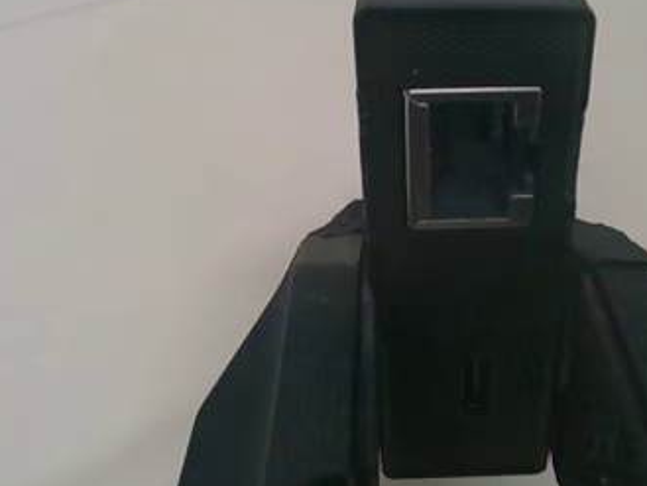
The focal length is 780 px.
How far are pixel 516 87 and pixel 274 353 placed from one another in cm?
3.2

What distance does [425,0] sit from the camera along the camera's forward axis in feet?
0.218

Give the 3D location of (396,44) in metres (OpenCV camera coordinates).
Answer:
(0.006, -0.018, 0.068)

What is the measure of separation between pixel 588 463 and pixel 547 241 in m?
0.021

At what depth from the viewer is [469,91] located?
69mm

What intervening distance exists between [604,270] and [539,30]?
0.97 inches

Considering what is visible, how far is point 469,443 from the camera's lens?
3.39 inches

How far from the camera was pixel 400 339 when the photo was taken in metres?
0.080

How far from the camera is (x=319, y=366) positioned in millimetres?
67

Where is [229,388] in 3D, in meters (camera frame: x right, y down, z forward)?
(-0.008, 0.012, 0.069)

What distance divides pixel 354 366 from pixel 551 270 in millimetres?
23

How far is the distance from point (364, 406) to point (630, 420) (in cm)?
2.2

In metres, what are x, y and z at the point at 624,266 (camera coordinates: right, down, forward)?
(0.030, 0.002, 0.075)

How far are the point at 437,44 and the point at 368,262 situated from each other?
0.89 inches

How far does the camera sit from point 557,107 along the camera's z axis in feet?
0.227

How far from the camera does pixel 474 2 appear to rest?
6.6cm

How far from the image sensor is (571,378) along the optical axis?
77 millimetres

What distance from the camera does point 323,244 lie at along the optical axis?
0.273 feet
